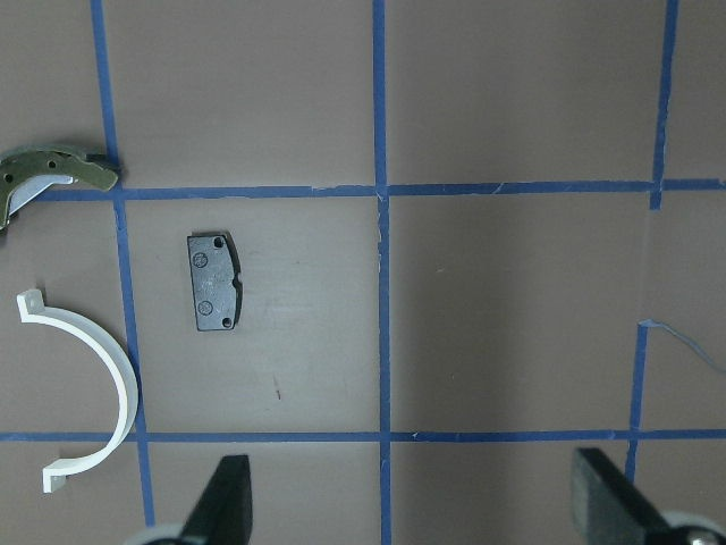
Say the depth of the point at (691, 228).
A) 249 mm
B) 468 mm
B
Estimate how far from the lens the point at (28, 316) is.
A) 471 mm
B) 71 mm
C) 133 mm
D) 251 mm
A
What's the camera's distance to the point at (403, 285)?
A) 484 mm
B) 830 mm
A
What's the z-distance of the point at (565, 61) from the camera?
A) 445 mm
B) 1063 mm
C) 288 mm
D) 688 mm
A
